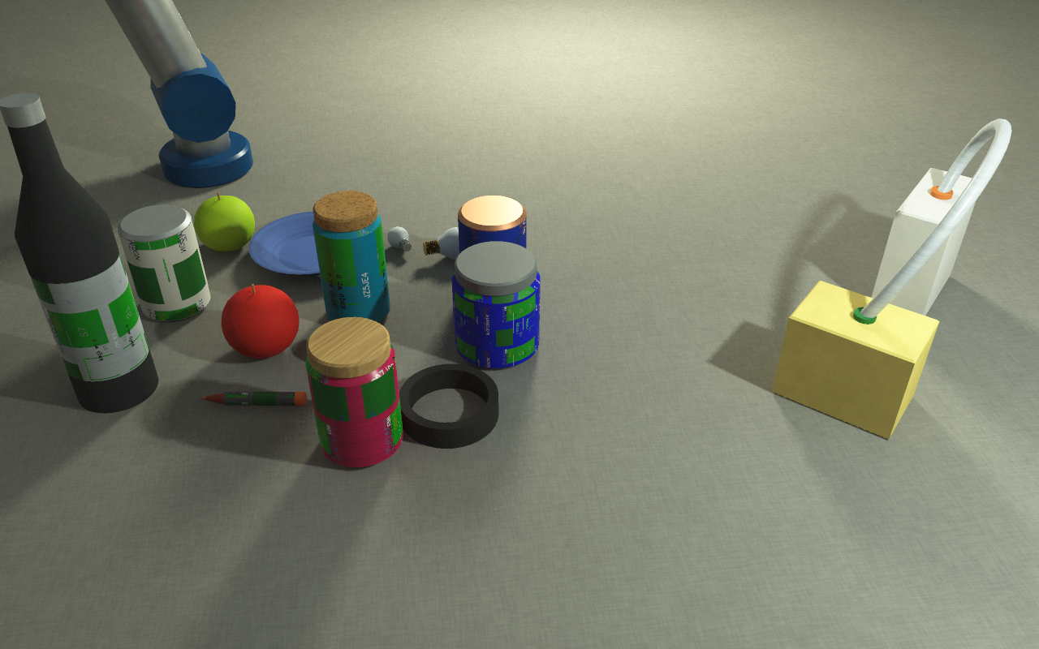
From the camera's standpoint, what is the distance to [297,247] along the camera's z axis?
1.097 m

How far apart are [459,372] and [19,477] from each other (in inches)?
15.92

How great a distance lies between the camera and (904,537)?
0.739 metres

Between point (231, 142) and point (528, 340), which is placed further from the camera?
point (231, 142)

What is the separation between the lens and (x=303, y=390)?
887mm

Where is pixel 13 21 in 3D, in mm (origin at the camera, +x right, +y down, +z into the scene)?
(-1023, -613, 1803)

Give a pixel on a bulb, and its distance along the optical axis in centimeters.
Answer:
[444, 244], 106.0 centimeters

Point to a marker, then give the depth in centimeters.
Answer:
(259, 398), 86.0 centimeters

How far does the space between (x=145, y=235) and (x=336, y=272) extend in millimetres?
198

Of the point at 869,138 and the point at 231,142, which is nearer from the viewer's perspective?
the point at 231,142

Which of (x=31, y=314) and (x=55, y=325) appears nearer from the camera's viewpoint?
(x=55, y=325)

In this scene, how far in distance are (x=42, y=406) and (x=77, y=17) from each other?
4.166ft

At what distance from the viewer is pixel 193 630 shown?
0.666 meters

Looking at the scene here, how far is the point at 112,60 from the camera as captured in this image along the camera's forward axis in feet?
5.336

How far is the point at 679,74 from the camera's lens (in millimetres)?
1577

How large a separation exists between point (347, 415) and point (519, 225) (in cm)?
29.8

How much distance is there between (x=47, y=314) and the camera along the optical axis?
799 mm

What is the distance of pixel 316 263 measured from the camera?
3.505 ft

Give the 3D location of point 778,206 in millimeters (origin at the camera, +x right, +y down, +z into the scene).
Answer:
(346, -158, 1192)
